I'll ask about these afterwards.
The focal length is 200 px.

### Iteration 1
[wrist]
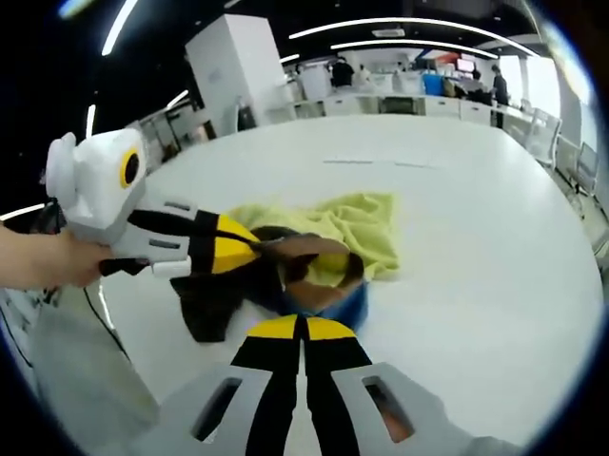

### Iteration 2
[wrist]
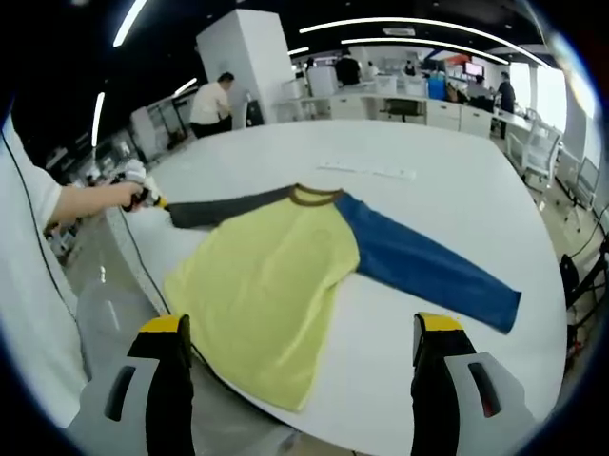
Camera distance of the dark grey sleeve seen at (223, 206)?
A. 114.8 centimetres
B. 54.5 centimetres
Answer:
B.
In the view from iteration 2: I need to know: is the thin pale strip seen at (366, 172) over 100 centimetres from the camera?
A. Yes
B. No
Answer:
B.
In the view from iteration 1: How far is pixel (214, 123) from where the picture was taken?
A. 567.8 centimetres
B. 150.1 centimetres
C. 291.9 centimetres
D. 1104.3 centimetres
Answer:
C.
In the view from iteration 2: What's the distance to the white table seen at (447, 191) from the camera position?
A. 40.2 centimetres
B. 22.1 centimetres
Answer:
A.
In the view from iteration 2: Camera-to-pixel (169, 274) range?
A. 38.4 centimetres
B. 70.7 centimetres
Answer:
A.
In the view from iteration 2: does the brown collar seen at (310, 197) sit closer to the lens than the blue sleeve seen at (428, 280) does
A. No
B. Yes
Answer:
A.
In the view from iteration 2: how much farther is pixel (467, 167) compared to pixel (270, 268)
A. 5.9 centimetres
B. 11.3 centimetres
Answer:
B.
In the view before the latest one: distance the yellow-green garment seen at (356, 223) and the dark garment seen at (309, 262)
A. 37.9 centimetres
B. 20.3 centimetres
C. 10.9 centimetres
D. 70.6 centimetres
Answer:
C.
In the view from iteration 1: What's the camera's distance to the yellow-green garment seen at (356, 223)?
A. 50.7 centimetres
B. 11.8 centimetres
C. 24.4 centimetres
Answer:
C.
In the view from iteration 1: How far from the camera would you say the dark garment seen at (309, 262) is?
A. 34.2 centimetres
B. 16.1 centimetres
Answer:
B.
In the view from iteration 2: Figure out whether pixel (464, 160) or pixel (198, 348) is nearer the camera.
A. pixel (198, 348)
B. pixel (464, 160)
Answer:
A.
